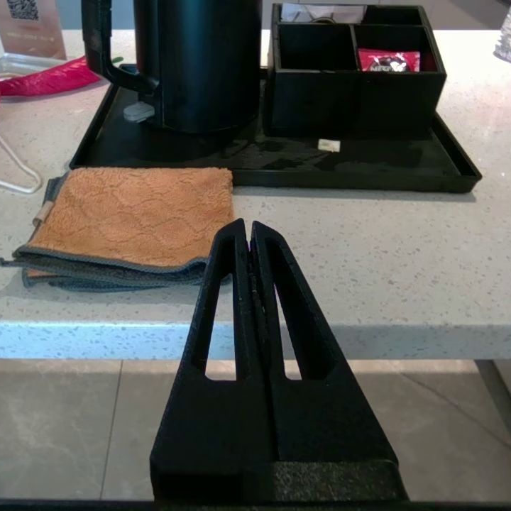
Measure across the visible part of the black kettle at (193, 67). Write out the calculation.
True span: about 16.6 cm
Endpoints: (89, 67), (259, 67)
Apparent span = 259 - 89 = 170 px
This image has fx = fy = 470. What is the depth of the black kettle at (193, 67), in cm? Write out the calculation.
Depth = focal length * true span / apparent span = 470 * 16.6 / 170 = 45.9 cm
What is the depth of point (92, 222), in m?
0.337
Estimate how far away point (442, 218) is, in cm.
38.3
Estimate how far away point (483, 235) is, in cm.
36.7
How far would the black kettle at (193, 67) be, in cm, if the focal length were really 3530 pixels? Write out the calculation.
Depth = focal length * true span / apparent span = 3530 * 16.6 / 170 = 344.7 cm
